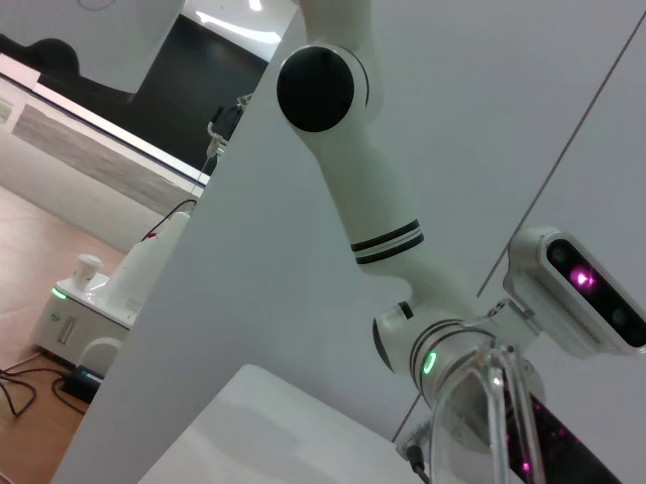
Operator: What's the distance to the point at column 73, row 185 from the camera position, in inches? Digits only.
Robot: 143.6
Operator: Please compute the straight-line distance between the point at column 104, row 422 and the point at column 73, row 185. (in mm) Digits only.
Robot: 3132
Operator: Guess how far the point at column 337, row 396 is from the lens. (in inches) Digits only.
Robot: 30.9
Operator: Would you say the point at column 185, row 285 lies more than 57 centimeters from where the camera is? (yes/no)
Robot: yes
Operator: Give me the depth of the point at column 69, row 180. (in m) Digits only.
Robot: 3.671
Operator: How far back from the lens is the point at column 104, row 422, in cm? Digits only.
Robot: 82.2
